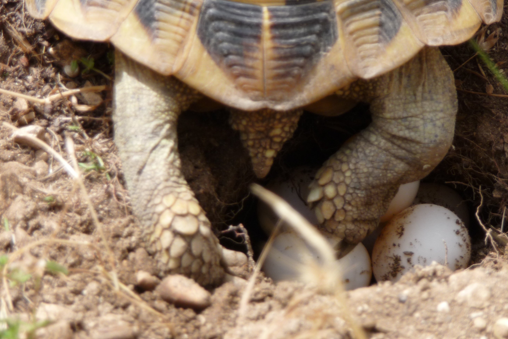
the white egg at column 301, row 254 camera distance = 24.1 cm
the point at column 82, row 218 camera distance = 21.8 cm
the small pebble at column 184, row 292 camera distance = 20.3 cm
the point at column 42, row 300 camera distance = 19.4 cm
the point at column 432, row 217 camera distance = 25.3 cm
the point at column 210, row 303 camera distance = 20.5 cm
